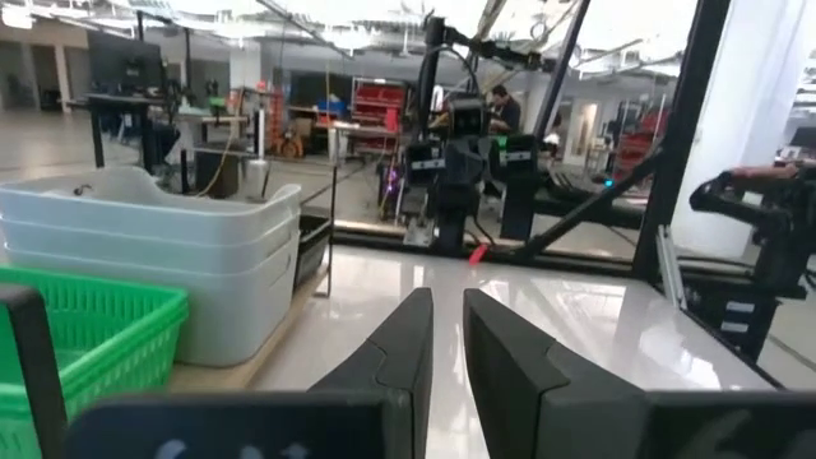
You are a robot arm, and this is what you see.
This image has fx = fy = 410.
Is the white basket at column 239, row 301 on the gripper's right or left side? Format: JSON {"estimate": "left"}
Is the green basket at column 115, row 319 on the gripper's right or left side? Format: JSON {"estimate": "left"}
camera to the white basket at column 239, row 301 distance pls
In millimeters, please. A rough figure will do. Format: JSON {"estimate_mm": 322}
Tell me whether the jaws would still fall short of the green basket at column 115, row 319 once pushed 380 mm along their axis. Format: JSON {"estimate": false}
